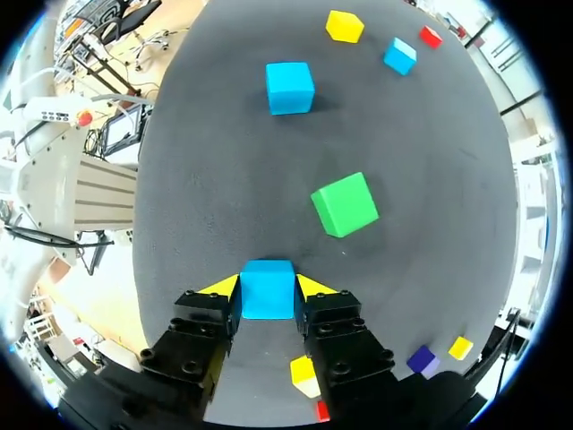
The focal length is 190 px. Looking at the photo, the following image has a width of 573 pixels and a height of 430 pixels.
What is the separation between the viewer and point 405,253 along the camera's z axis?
128 mm

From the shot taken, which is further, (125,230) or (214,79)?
(125,230)

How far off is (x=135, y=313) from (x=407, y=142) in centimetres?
128.6

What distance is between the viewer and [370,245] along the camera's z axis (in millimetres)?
129

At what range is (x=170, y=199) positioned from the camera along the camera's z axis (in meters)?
0.132

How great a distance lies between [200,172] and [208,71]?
10.3 centimetres

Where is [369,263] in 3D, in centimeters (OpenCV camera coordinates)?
(7.2, 4.2, 12.8)

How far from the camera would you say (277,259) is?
0.129 metres

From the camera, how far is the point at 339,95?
133 mm

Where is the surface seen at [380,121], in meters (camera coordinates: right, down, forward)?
(0.091, -0.075, 0.132)

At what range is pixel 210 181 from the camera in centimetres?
13.2

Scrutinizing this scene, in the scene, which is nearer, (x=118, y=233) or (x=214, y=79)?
(x=214, y=79)

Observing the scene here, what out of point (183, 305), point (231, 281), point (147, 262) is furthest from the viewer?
point (147, 262)

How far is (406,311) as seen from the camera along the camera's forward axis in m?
0.125

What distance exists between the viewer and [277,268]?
10.4cm

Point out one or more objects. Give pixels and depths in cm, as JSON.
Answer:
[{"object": "held blue cube", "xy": [267, 288], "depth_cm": 9.7}]

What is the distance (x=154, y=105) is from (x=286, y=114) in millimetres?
124

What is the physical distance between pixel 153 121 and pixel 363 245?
0.684 ft
